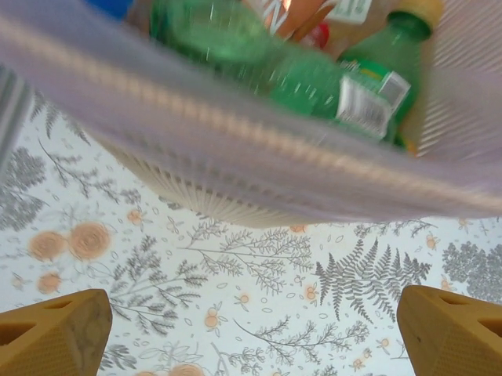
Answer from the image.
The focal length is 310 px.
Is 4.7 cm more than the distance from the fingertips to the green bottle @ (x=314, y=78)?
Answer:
No
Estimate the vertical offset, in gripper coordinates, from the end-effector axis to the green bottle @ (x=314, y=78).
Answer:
Up: 5.9 cm
